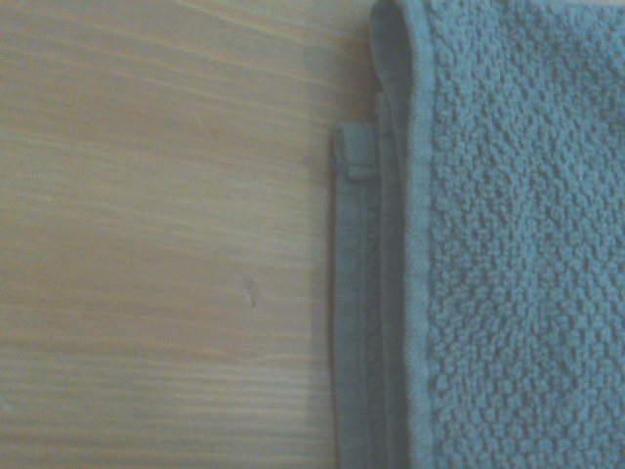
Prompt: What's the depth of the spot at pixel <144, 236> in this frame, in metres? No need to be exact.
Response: ~0.15 metres.

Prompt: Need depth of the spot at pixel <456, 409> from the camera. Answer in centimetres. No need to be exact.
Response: ~14 centimetres.

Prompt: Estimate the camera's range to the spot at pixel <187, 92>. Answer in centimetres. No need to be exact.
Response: ~15 centimetres.

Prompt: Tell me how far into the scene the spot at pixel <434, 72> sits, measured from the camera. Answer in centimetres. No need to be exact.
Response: ~15 centimetres.

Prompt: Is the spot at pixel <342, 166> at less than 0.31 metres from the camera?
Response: Yes.

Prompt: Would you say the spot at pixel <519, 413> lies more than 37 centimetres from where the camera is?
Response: No.

